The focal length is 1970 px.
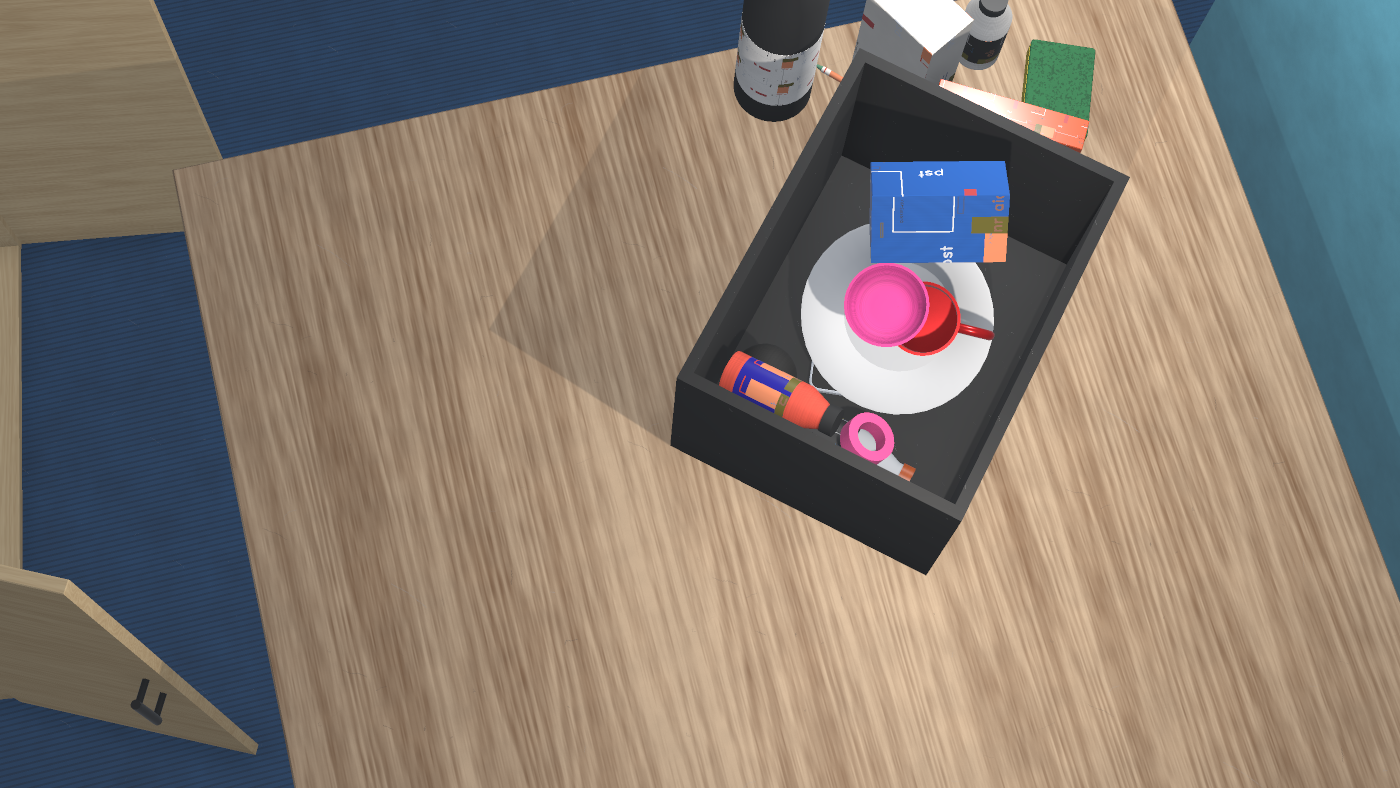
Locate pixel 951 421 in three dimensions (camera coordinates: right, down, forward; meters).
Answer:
(0.268, 0.029, 2.098)

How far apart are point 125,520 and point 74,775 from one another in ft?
1.16

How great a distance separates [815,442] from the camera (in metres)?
1.86

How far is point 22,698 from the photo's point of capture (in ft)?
8.54

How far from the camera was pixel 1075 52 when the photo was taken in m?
2.21

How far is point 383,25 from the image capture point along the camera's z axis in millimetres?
2997

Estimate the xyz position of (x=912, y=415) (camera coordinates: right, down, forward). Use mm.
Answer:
(226, 23, 2099)

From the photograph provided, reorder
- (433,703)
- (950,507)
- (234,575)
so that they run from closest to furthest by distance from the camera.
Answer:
1. (950,507)
2. (433,703)
3. (234,575)

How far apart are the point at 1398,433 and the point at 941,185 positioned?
70.7cm

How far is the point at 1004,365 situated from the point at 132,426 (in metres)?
1.31

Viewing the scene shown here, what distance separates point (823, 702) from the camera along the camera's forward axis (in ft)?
6.56

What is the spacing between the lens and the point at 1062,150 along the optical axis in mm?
1965

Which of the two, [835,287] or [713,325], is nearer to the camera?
[713,325]

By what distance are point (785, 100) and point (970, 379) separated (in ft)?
1.23

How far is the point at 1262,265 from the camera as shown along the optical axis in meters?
2.17

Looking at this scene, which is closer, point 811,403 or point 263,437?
point 811,403

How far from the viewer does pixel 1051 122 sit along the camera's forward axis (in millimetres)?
2118

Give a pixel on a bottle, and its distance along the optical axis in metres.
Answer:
(986, 32), 2.159 metres
